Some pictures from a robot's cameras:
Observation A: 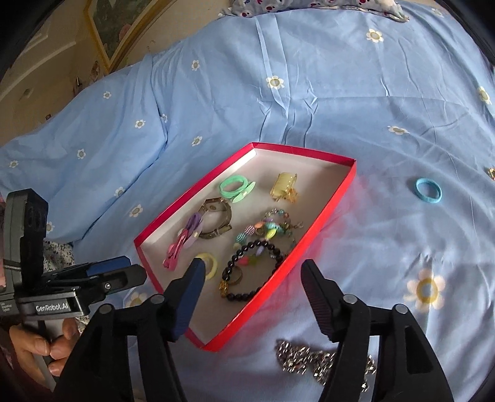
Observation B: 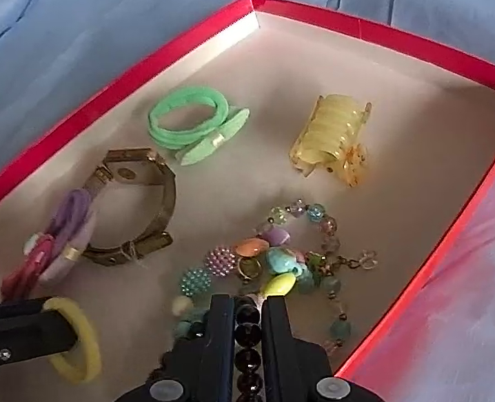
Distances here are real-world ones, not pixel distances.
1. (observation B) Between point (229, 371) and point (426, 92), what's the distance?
approx. 190 millimetres
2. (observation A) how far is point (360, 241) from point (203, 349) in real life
approx. 178 millimetres
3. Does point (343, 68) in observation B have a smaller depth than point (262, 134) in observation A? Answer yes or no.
yes
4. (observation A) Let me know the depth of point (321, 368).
approx. 99 millimetres
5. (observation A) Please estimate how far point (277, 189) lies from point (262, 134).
approx. 275 millimetres
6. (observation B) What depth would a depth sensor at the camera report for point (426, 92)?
approx. 217 millimetres
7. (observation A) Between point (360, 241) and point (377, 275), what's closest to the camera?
point (377, 275)
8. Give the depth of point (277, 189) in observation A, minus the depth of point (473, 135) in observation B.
51 millimetres
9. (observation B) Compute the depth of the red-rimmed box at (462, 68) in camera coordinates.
approx. 201 millimetres
